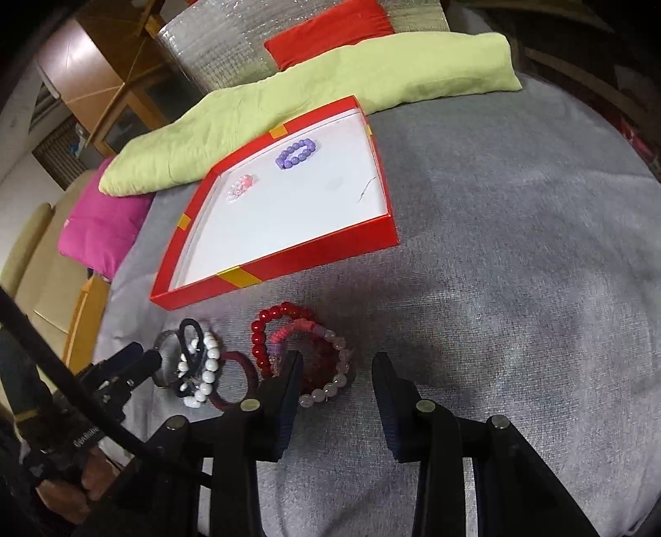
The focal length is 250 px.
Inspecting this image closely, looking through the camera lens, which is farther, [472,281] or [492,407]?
[472,281]

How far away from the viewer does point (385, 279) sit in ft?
0.529

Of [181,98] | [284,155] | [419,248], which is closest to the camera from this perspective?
[419,248]

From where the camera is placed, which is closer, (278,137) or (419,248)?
(419,248)

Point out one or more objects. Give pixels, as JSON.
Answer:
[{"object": "pale pink bead bracelet", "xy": [335, 372]}]

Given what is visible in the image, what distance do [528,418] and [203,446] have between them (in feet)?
0.474

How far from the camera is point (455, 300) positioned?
136mm

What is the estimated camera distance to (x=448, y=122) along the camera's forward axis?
0.229 metres

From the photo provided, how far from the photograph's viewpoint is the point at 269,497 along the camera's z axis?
11.8 centimetres

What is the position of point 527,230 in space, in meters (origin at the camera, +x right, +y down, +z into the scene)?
(0.136, -0.043, 0.137)

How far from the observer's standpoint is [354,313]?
0.158 m

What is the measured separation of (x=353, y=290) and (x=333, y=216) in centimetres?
7.5

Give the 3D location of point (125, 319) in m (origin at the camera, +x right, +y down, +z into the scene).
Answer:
(-0.340, 0.047, 0.308)

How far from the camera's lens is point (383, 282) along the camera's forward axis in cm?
16.1

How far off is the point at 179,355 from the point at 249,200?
19.3 cm

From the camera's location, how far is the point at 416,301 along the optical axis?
145 millimetres

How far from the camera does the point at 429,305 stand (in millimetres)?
141

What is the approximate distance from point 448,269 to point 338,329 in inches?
3.08
